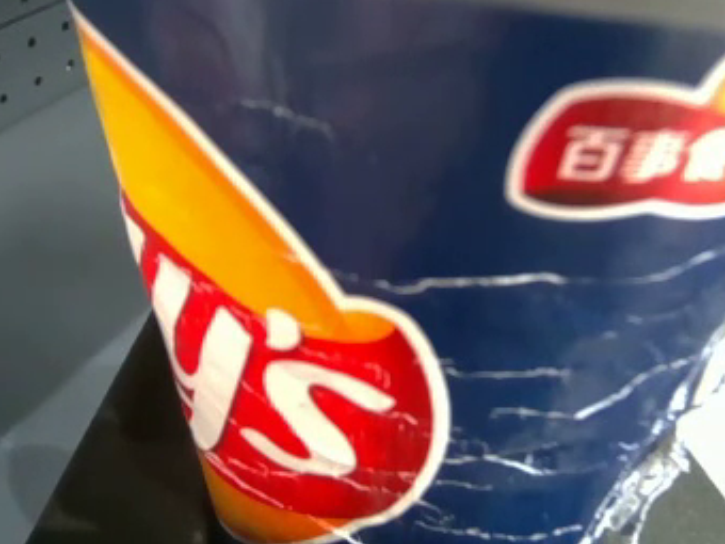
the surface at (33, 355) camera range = 27 cm
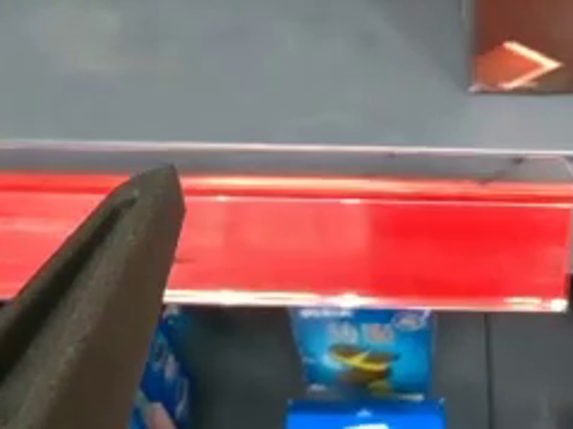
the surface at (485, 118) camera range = 23 cm
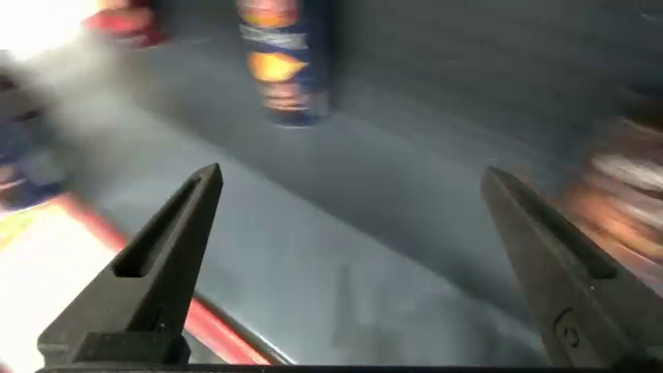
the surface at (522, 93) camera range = 34 cm
